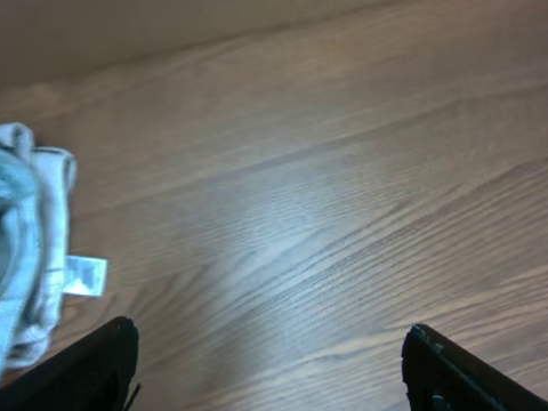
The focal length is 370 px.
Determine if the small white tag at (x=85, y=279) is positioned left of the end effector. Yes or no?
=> Yes.
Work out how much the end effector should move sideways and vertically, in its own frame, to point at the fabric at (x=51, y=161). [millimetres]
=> 218 to the left; 48 down
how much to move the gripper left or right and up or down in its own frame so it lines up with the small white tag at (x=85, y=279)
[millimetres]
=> 187 to the left; 154 down
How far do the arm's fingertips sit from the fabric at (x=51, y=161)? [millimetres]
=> 354
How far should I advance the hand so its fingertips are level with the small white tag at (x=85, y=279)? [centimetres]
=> 22.7
